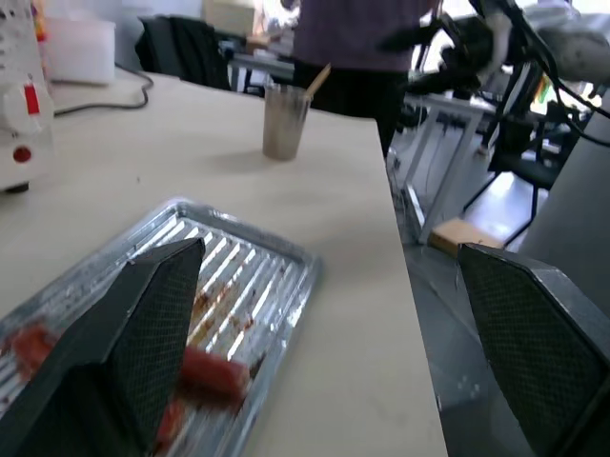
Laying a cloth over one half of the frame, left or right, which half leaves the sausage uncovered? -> right
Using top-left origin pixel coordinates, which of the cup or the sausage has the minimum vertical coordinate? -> the cup
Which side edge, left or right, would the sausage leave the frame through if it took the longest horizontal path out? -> right
